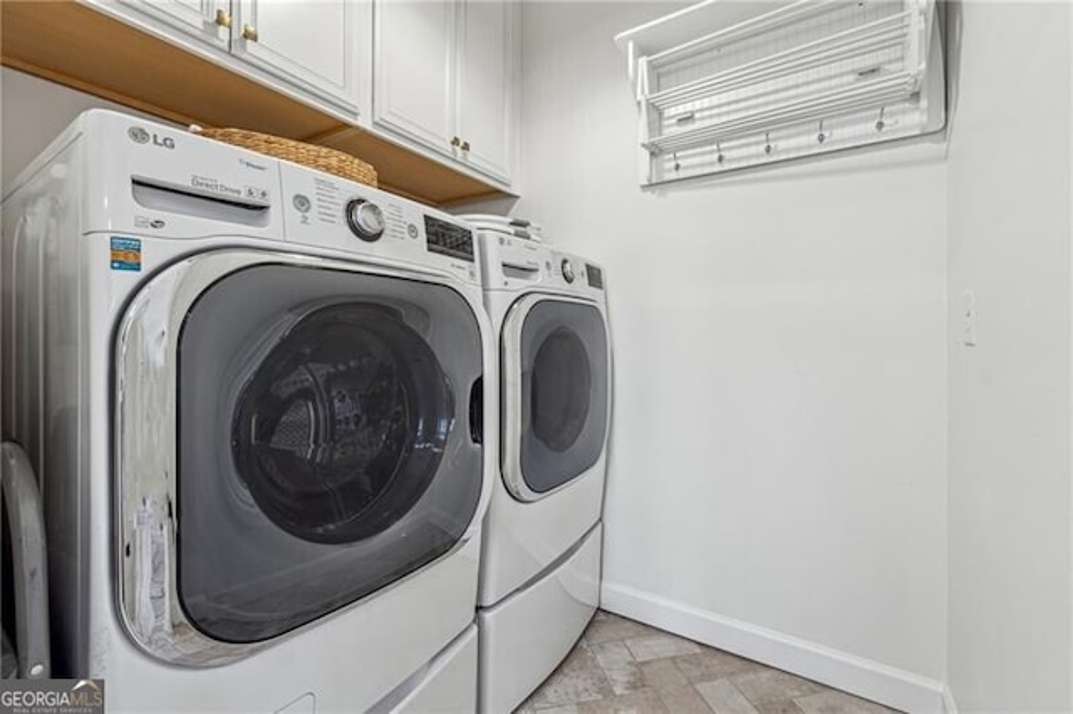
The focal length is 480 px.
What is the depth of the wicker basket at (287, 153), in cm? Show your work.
Edges: (190, 125), (378, 180)
Actual size ≈ 40.9 cm
Size in the image = √((378 − 190)² + (180 − 125)²) = 196 px
Distance from the camera = focal length × actual size / size in the image = 480 × 40.9 / 196 = 100.2 cm
